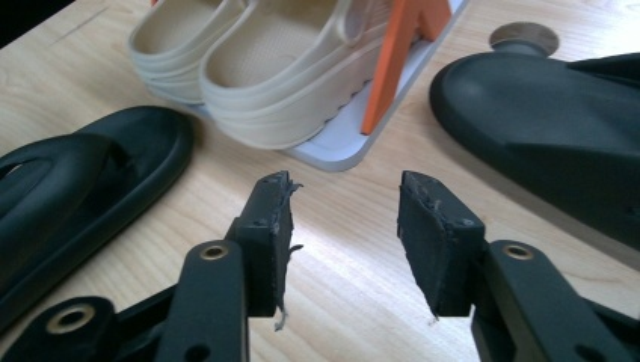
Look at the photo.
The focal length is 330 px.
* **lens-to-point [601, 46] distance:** 25 centimeters
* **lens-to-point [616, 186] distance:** 15 centimeters
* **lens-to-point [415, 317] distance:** 17 centimeters
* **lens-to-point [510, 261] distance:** 7 centimeters
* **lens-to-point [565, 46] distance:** 25 centimeters
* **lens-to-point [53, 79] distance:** 36 centimeters
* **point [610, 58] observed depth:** 19 centimeters
